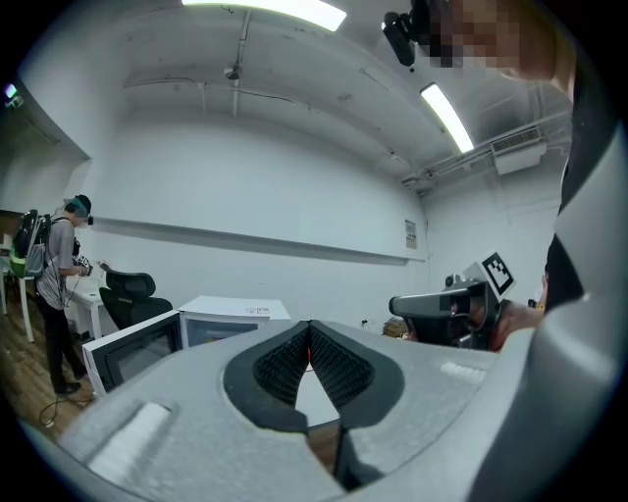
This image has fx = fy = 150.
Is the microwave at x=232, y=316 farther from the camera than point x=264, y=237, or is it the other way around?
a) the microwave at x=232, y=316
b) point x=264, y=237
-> b
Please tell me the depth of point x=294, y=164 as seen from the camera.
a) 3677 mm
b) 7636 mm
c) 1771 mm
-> c
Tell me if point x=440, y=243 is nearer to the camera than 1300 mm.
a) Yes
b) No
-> b
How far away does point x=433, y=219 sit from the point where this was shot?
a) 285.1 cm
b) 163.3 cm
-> a
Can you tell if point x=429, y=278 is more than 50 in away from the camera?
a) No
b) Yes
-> b
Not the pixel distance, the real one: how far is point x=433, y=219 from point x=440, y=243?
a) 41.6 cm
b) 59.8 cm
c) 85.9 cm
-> b
